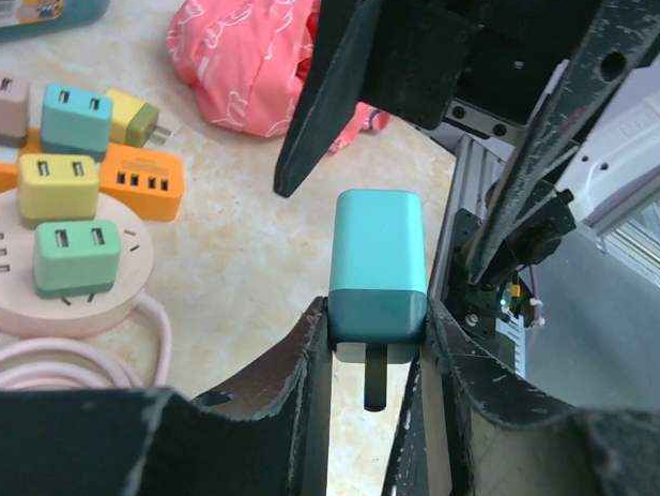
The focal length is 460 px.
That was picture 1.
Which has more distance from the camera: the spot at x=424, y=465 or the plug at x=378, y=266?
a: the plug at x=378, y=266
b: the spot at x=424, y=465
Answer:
b
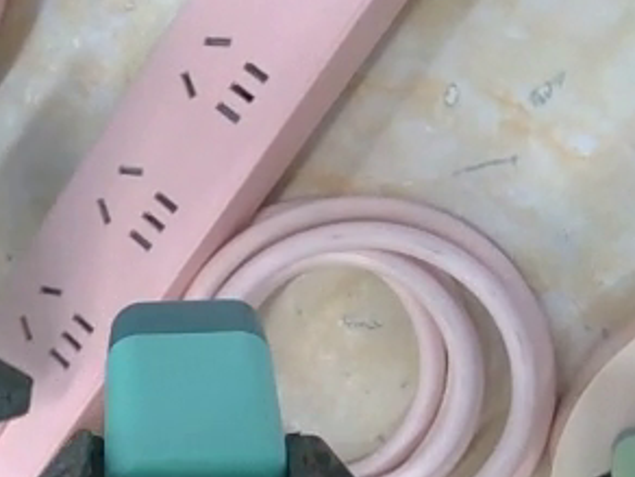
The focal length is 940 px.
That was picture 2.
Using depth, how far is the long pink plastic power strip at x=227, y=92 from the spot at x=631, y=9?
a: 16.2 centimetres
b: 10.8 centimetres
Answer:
b
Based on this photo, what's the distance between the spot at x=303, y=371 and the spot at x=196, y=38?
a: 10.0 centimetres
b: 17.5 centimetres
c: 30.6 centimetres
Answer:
a
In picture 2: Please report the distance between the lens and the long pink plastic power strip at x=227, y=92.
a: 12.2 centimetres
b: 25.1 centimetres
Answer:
b
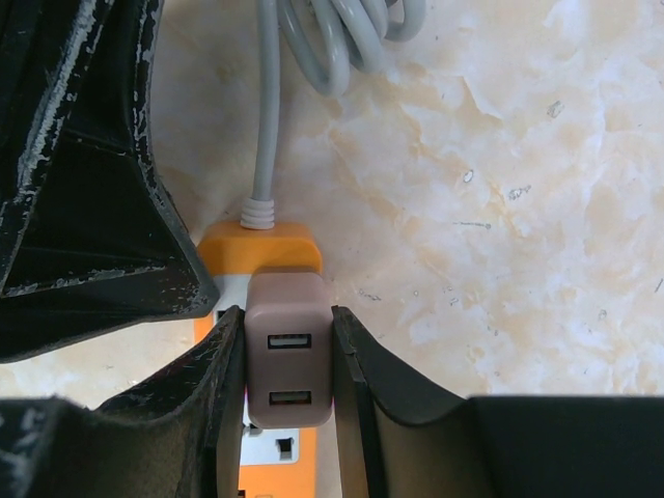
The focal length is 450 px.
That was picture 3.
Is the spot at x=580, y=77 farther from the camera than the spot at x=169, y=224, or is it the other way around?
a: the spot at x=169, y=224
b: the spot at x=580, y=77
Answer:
b
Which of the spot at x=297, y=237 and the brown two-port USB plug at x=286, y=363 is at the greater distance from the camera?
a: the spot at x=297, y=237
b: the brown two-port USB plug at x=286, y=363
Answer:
a
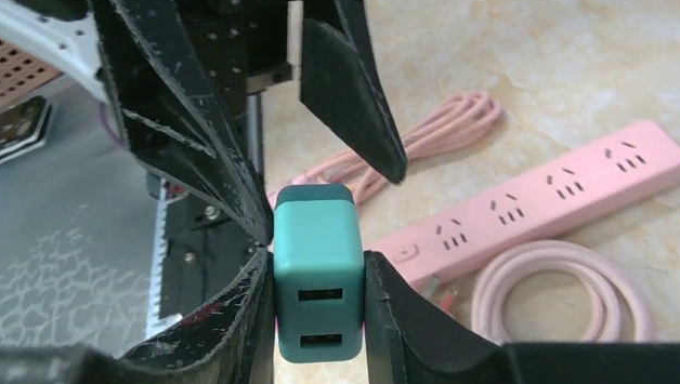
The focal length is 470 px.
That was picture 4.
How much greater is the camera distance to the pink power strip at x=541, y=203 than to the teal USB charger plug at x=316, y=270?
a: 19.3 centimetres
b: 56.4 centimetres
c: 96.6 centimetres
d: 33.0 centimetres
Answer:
a
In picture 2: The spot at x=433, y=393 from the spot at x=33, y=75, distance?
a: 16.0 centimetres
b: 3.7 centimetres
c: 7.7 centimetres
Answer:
a
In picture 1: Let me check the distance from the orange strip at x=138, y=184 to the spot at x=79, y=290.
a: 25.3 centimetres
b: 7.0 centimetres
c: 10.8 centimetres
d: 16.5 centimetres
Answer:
c
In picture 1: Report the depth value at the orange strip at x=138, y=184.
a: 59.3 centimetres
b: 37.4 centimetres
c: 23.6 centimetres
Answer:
b
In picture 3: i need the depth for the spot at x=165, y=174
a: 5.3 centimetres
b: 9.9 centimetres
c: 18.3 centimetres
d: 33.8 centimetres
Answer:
c
